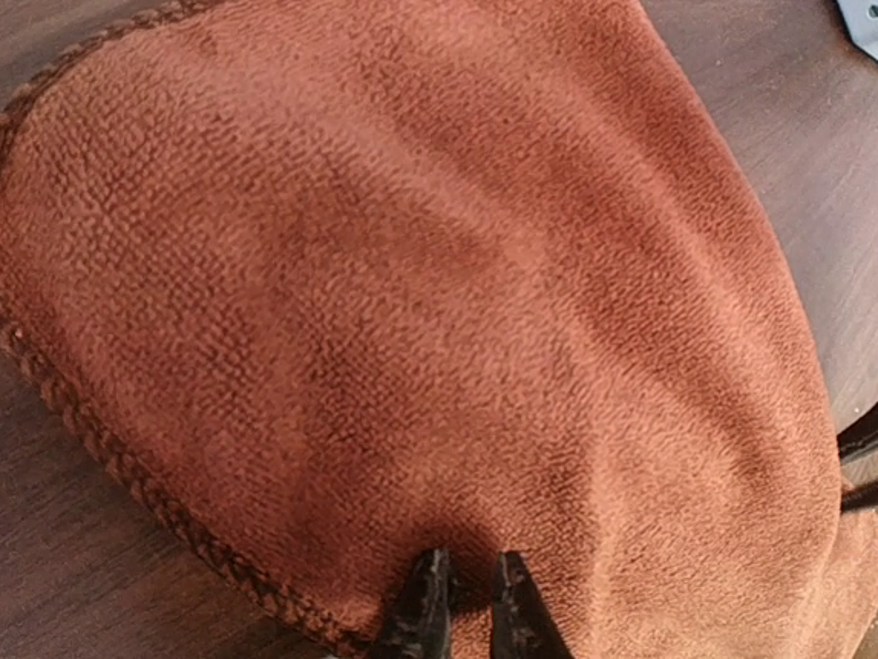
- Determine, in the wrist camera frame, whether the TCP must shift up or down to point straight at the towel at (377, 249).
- Up.
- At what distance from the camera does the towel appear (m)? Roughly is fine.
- 0.09 m.
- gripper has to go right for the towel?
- No.
